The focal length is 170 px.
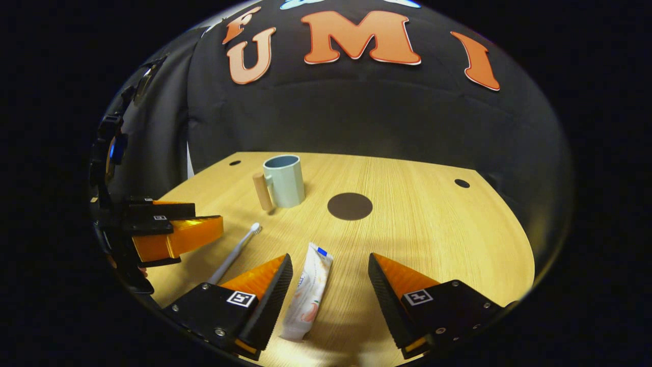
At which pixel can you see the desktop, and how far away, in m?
(433, 239), 0.221 m

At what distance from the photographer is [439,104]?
0.33 metres

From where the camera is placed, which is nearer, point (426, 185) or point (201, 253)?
point (201, 253)

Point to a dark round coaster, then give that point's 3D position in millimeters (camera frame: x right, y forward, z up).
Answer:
(349,206), at (43, 326, -41)

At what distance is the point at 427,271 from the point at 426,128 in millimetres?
447

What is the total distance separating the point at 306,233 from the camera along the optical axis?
0.27 m

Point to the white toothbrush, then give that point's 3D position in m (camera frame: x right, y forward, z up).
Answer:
(234,252), at (-0.157, 0.219, -0.122)

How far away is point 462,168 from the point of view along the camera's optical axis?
1.428 ft

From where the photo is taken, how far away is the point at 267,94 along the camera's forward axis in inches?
19.49

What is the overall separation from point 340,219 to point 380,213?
3.10 inches

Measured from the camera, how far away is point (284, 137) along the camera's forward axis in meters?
0.61

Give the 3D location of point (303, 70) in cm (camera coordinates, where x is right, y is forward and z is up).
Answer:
(-8.3, 39.5, 43.8)

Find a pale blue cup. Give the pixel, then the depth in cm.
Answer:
(284, 180), 30.2 cm

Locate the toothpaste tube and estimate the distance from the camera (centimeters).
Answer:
(308, 290), 15.8 centimeters

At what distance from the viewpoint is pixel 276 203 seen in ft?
1.10

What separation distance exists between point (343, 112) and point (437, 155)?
1.167ft

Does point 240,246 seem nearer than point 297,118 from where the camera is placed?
Yes

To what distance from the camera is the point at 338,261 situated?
0.21 m

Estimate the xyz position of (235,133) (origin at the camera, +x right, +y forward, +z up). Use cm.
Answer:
(-46.4, 67.3, 31.1)

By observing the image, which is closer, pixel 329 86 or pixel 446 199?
pixel 446 199

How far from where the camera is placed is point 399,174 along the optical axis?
0.43 meters

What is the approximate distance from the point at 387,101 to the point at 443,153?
266 millimetres
